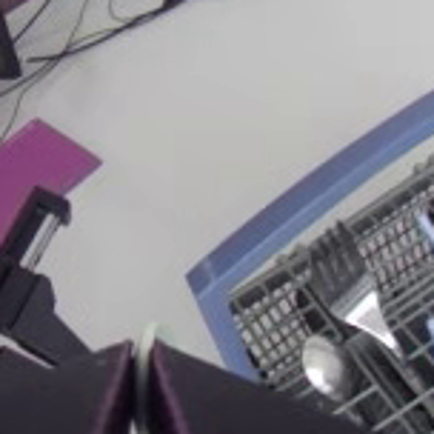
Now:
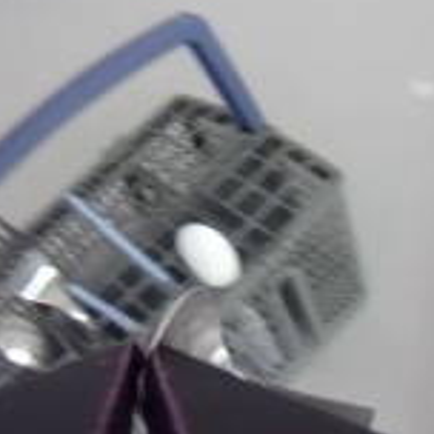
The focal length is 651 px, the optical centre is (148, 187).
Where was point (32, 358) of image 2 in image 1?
[326, 382]
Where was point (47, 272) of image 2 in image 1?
[374, 294]
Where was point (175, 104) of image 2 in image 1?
out of view
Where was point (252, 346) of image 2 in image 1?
out of view
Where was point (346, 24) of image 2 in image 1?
out of view
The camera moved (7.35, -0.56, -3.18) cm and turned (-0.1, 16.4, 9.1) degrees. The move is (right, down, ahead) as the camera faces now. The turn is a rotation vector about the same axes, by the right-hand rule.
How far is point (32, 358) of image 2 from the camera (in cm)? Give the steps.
Same point in image 1: (326, 382)
Lens distortion: too large to triangulate
Estimated depth ~ 32.0 cm
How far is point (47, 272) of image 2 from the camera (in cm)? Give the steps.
Same point in image 1: (374, 294)
Lens distortion: too large to triangulate
Estimated depth ~ 31.8 cm
